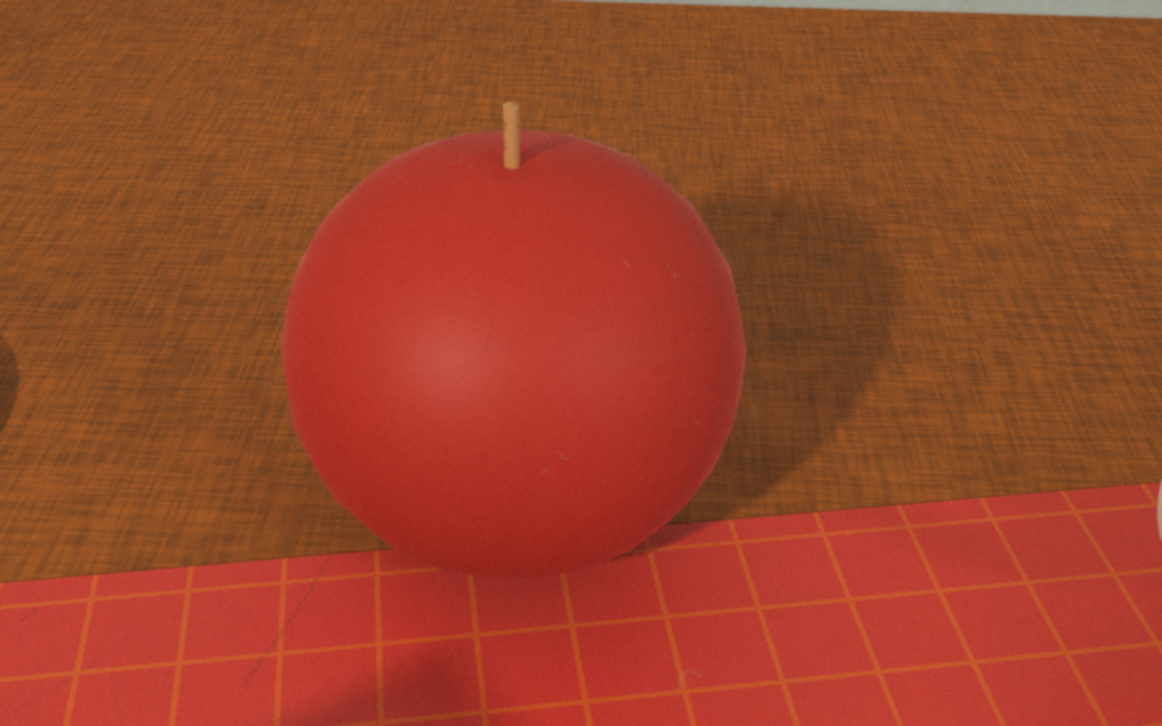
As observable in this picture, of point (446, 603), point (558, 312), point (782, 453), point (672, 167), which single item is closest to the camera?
point (558, 312)

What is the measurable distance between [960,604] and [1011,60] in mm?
242

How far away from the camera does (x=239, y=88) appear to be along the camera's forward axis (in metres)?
0.40

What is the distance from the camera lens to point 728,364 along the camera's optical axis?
0.711 feet

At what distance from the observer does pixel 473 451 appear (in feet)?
0.65

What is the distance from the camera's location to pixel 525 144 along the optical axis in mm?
219

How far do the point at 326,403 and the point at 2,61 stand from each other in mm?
265

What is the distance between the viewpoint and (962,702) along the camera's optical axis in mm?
221

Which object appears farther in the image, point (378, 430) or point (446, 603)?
point (446, 603)

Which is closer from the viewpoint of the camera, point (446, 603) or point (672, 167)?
point (446, 603)

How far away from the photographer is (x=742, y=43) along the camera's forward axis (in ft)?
1.42

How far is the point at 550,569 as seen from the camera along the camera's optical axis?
8.64 inches

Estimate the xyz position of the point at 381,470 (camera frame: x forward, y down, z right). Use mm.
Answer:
(206, 16, -30)

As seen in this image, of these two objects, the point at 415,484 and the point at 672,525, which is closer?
the point at 415,484

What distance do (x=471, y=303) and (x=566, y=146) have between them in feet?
0.13

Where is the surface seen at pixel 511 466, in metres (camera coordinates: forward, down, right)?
(0.200, 0.015, -0.010)

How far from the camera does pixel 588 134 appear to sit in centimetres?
38.1

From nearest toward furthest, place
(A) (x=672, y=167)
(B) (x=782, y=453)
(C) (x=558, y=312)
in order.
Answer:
(C) (x=558, y=312)
(B) (x=782, y=453)
(A) (x=672, y=167)

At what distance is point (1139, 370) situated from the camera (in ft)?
0.97

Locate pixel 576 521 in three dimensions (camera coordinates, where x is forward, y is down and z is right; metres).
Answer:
(0.207, 0.024, -0.001)

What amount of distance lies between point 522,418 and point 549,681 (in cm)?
5.1

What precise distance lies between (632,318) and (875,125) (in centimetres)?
21.1

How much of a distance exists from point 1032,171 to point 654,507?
0.20 metres
